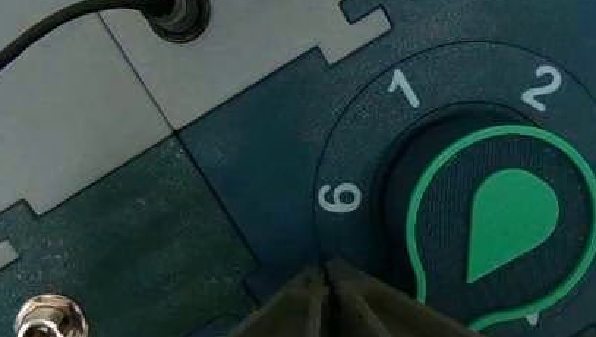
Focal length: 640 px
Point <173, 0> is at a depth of 109 mm.
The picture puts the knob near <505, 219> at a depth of 128 mm.
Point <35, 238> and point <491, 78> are 110 mm apart.
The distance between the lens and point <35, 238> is 143 mm.
